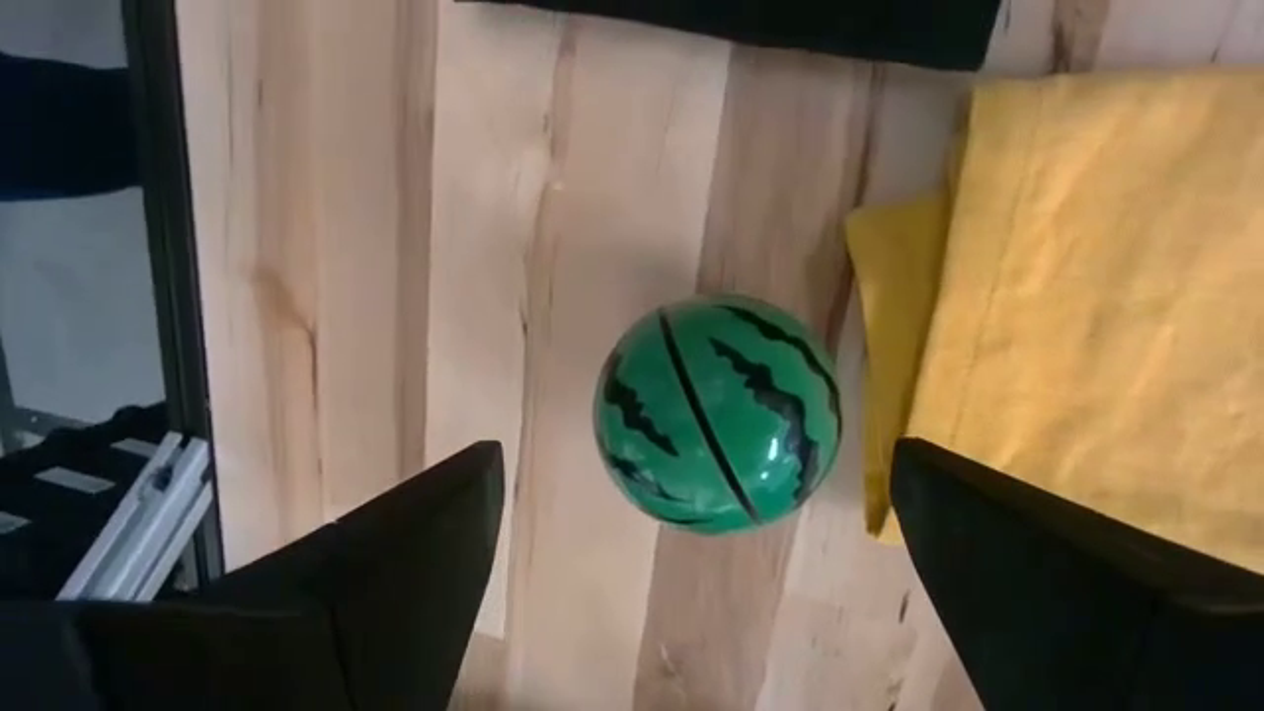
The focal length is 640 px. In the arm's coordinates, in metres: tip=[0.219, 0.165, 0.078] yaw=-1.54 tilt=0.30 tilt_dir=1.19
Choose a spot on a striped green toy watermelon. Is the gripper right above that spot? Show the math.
Striped green toy watermelon: at (717, 421)
Going straight down, the gripper lands at: (734, 413)
Gap right in the image ≈ -0.004 m
Gap up in the image ≈ -0.002 m
Image right, in the arm's axes = (cos(yaw), sin(yaw)) = (cos(-1.54), sin(-1.54)) = (0.031, -1.000)
Image up, in the arm's axes = (-sin(yaw), cos(yaw)) = (1.000, 0.031)
Move = gap right × image right + gap up × image up = -0.004 × (0.031, -1.000) + (-0.002) × (1.000, 0.031) = (-0.002, 0.004) m
Target = tip + move = (0.219, 0.165) + (-0.002, 0.004) = (0.217, 0.169) m
Length of the move = √((-0.002)² + 0.004²) = 0.004 m
Lined up (within 0.02 m)? 0.004 < 0.02, so yes
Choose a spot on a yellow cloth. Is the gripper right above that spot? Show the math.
Yellow cloth: at (1091, 384)
Going straight down, the gripper lands at: (734, 413)
Gap right in the image ≈ 0.084 m
Gap up in the image ≈ -0.002 m
Image right, in the arm's axes = (cos(yaw), sin(yaw)) = (cos(-1.54), sin(-1.54)) = (0.031, -1.000)
Image up, in the arm's axes = (-sin(yaw), cos(yaw)) = (1.000, 0.031)
Move = gap right × image right + gap up × image up = 0.084 × (0.031, -1.000) + (-0.002) × (1.000, 0.031) = (0.001, -0.084) m
Target = tip + move = (0.219, 0.165) + (0.001, -0.084) = (0.220, 0.081) m
Length of the move = √(0.001² + (-0.084)²) = 0.084 m
Lined up (within 0.02 m)? 0.084 ≥ 0.02, so no
